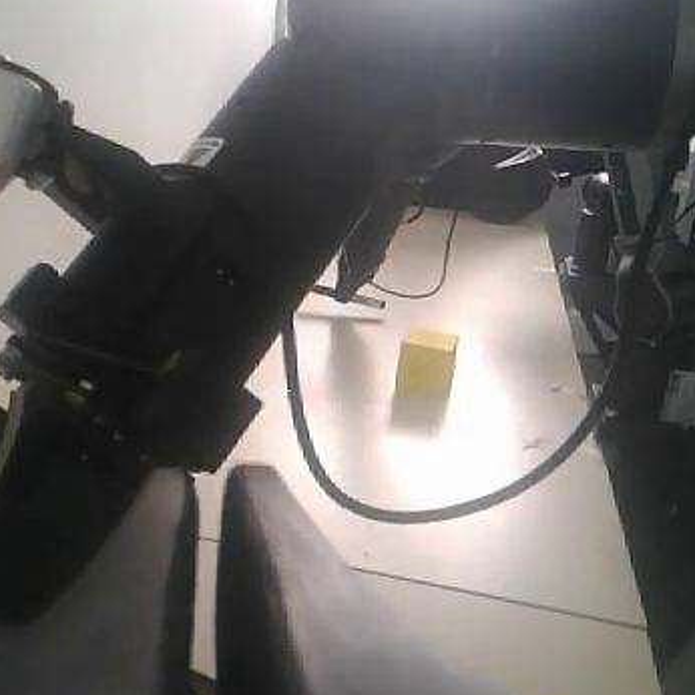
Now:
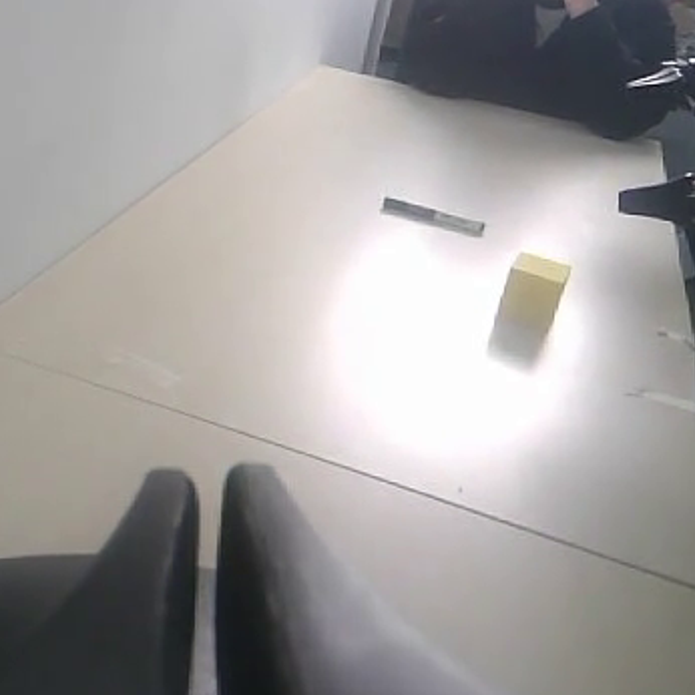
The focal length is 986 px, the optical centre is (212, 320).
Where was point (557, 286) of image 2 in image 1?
[448, 354]
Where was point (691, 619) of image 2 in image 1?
[604, 651]
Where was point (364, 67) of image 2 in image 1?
hidden
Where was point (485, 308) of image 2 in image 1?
[384, 384]
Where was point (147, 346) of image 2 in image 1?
hidden
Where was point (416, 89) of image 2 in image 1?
hidden
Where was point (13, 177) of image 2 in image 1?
out of view
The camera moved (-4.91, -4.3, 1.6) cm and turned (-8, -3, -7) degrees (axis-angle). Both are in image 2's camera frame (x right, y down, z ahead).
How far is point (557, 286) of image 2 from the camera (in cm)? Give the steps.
In image 1: (448, 354)
Lens distortion: small
With the camera's turn undone = (448, 354) rotated by (8, 3, 7) degrees = (507, 248)
Shift in x = 507 - 557 = -50 px
Pixels from centre = 507 - 212 = 295 px
Depth = (focal length * move right - pixels from centre * move ahead) / shift = (986 * (-4.91) - 295 * 1.6) / (-50) = (-4841.26 - 472) / (-50) = -5313.26 / (-50) = 106.3 cm
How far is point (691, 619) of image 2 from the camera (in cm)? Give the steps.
In image 1: (604, 651)
Lens distortion: small
With the camera's turn undone = (604, 651) rotated by (8, 3, 7) degrees = (614, 556)
Shift in x = 614 - 691 = -77 px
Pixels from centre = 614 - 212 = 402 px
Depth = (focal length * move right - pixels from centre * move ahead) / shift = (986 * (-4.91) - 402 * 1.6) / (-77) = (-4841.26 - 643.2) / (-77) = -5484.46 / (-77) = 71.2 cm
